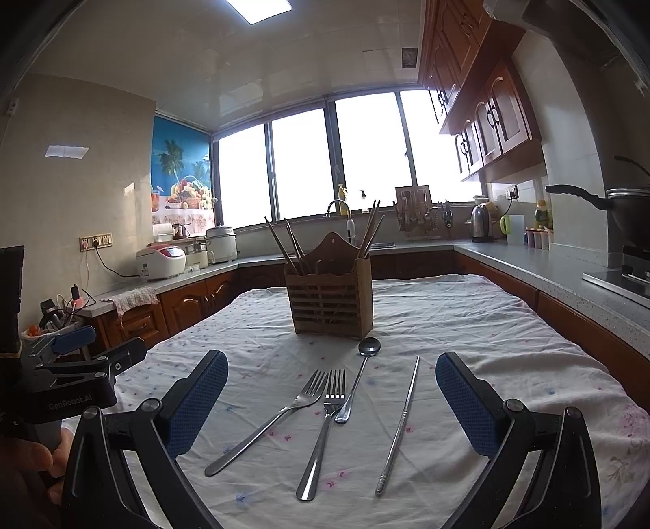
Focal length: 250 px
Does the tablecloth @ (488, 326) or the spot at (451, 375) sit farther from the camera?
the tablecloth @ (488, 326)

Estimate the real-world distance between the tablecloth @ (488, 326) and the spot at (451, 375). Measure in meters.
roughly 0.366 m

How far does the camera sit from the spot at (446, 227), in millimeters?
roughly 1661 mm

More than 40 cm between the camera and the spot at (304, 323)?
yes

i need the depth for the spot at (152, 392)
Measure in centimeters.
roughly 27.4 cm

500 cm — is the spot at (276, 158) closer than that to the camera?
yes

